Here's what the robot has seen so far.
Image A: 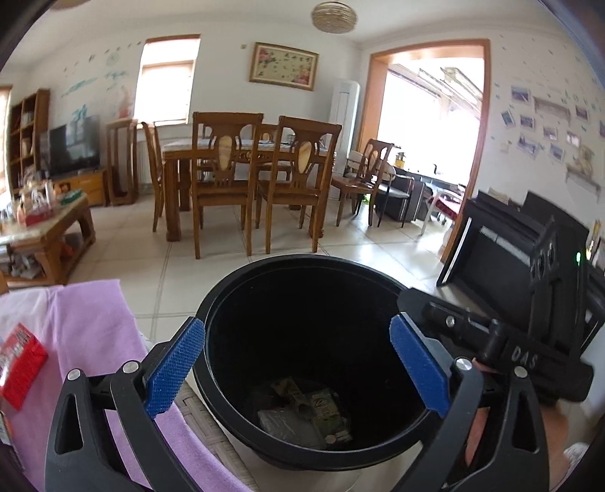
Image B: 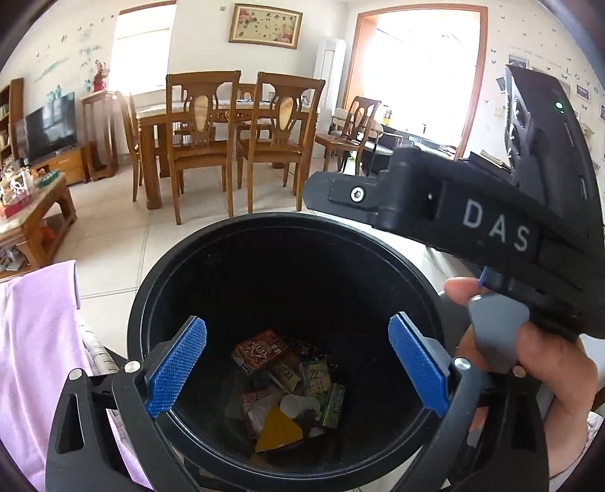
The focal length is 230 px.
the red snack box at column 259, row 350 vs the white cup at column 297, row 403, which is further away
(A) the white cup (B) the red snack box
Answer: B
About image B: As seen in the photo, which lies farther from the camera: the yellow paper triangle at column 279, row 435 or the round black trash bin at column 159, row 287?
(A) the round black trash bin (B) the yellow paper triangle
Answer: B
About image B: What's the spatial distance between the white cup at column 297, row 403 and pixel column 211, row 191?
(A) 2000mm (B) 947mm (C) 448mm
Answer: A
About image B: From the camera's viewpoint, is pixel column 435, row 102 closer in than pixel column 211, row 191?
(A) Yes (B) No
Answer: B
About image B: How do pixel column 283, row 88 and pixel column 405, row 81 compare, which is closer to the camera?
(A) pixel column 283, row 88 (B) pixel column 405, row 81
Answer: A
